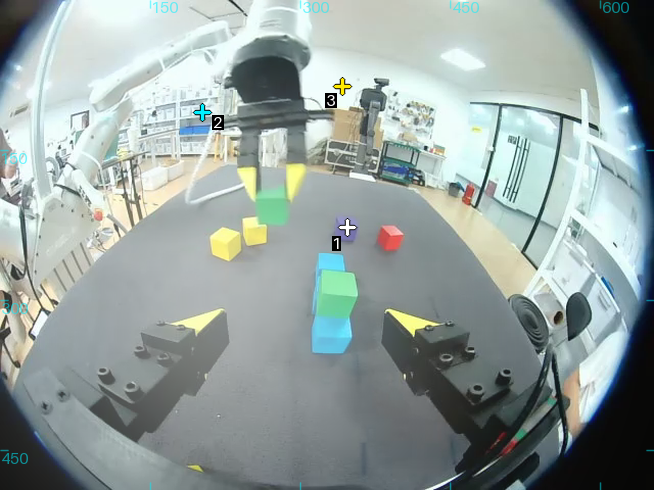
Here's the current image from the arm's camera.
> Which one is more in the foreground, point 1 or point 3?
point 1
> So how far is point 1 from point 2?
4.785 metres
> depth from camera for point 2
3.568 metres
